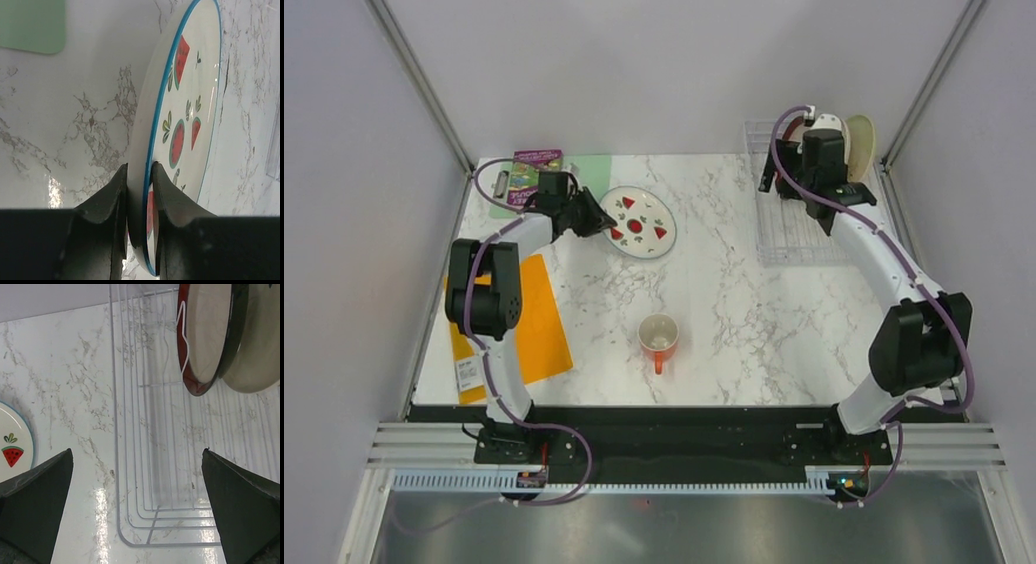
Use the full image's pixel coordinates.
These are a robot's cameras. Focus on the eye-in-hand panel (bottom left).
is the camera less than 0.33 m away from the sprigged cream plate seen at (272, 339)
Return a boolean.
True

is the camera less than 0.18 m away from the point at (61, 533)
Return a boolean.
False

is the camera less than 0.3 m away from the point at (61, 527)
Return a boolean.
False

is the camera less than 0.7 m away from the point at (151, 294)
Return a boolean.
True

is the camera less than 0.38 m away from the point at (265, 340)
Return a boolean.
True

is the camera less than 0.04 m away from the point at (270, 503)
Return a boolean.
False

